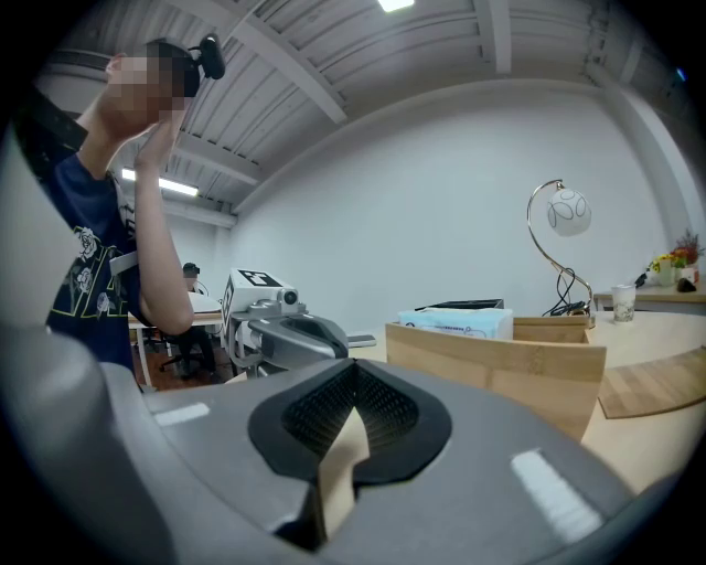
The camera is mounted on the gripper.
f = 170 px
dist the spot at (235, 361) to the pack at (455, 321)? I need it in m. Around 0.24 meters.
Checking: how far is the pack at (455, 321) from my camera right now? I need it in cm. Around 16 centimeters.
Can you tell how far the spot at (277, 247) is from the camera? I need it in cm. Around 197 centimeters.
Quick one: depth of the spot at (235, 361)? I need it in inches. Around 6 inches.
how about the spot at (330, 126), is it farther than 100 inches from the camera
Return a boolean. False
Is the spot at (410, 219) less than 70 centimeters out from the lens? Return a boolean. False
